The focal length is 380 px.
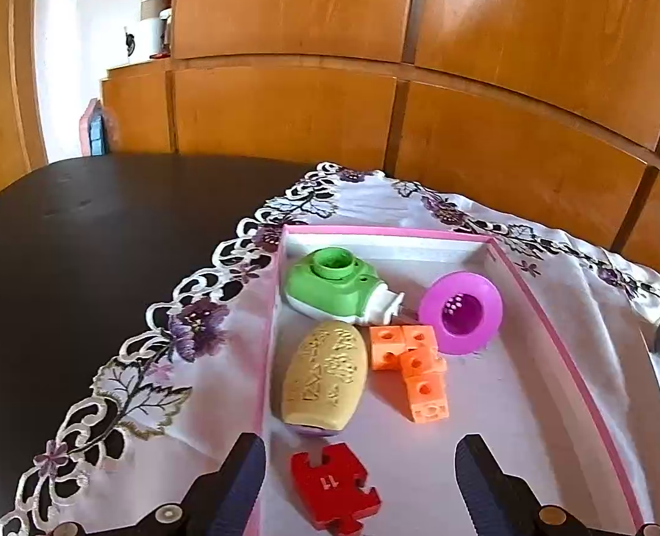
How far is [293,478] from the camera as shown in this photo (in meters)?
0.15

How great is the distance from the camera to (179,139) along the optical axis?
0.60 meters

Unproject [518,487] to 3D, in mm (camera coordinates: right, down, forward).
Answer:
(46, 52, 71)

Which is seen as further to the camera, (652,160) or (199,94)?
(199,94)

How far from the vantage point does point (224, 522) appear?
0.07m

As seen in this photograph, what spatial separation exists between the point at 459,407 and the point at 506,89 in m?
0.42

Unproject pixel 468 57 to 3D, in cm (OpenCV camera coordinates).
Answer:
(16.8, -28.3, 40.9)

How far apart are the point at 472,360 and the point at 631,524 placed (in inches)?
5.82

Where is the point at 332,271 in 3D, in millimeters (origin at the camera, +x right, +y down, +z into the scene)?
(2, 2, 235)

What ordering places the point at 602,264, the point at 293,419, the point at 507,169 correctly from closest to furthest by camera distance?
the point at 293,419, the point at 602,264, the point at 507,169

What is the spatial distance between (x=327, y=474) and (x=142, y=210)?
38.1 centimetres

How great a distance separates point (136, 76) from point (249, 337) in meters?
0.61

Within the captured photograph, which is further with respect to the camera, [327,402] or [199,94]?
[199,94]

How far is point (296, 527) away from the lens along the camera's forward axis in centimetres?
13.8

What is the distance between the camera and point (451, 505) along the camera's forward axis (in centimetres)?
14.8

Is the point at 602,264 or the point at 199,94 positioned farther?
the point at 199,94

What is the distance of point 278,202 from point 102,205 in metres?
0.24

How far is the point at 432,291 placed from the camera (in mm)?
231

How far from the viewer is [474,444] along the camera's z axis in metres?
0.09

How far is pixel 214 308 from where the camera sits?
0.865 ft

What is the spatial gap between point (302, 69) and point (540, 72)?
0.32m

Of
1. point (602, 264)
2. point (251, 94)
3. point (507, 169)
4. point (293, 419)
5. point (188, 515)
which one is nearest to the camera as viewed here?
point (188, 515)

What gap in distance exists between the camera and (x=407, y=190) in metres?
0.45
